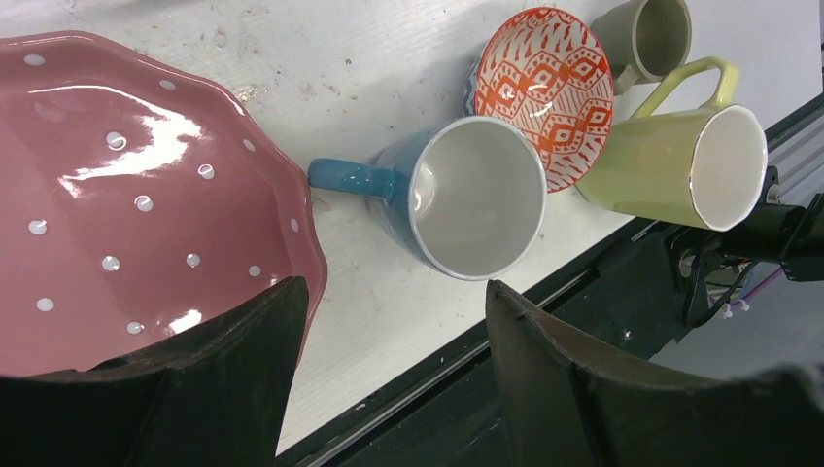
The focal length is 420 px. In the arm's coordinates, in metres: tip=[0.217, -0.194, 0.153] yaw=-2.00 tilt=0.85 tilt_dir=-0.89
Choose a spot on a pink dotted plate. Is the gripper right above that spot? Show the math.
Pink dotted plate: pixel (155, 209)
Where the gripper would land: (307, 234)
Gap right in the image ≈ -0.081 m
Gap up in the image ≈ 0.022 m
Image right, in the arm's axes = (cos(yaw), sin(yaw)) = (cos(-2.00), sin(-2.00)) = (-0.416, -0.909)
Image up, in the arm's axes = (-sin(yaw), cos(yaw)) = (0.909, -0.416)
Move = gap right × image right + gap up × image up = -0.081 × (-0.416, -0.909) + 0.022 × (0.909, -0.416) = (0.054, 0.064) m
New position = tip + move = (0.217, -0.194) + (0.054, 0.064) = (0.271, -0.130) m
Distance to move = √(0.054² + 0.064²) = 0.084 m
Lined up (within 0.02 m)? 0.084 ≥ 0.02, so no
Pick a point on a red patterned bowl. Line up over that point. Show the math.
Red patterned bowl: pixel (539, 85)
Where the gripper would land: (307, 234)
Gap right in the image ≈ 0.176 m
Gap up in the image ≈ 0.107 m
Image right, in the arm's axes = (cos(yaw), sin(yaw)) = (cos(-2.00), sin(-2.00)) = (-0.416, -0.909)
Image up, in the arm's axes = (-sin(yaw), cos(yaw)) = (0.909, -0.416)
Move = gap right × image right + gap up × image up = 0.176 × (-0.416, -0.909) + 0.107 × (0.909, -0.416) = (0.024, -0.204) m
New position = tip + move = (0.217, -0.194) + (0.024, -0.204) = (0.241, -0.398) m
Distance to move = √(0.024² + (-0.204)²) = 0.205 m
Lined up before the move (within 0.02 m)? 0.205 ≥ 0.02, so no
